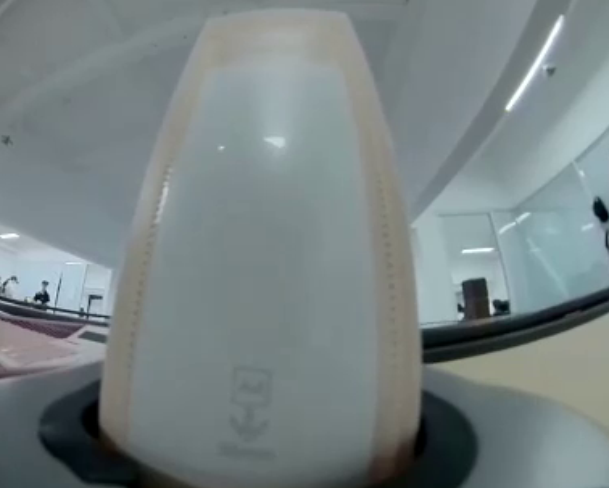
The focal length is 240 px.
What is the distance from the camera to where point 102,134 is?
104.19 inches

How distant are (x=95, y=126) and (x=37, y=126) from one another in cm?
107.9

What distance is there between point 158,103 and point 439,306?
169.04 inches

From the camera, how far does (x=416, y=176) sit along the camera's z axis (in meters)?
2.302

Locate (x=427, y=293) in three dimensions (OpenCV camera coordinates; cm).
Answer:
(153.0, 61.7, 294.2)

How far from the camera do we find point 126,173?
350.0cm

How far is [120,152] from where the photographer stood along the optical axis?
3049 mm

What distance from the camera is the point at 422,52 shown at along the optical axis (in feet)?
5.542

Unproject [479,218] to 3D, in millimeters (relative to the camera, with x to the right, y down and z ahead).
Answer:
(2591, -341, 3329)

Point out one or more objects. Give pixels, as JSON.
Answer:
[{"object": "folder", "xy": [263, 266]}]

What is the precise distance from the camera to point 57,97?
1855 millimetres

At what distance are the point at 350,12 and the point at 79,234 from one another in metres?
5.791

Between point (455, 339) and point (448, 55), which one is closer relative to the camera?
point (455, 339)

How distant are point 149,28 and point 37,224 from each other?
3.918 meters

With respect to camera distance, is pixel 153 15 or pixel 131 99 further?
pixel 131 99

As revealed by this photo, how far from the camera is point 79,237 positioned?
368.8 cm

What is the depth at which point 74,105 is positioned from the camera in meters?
2.064

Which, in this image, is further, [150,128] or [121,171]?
[121,171]
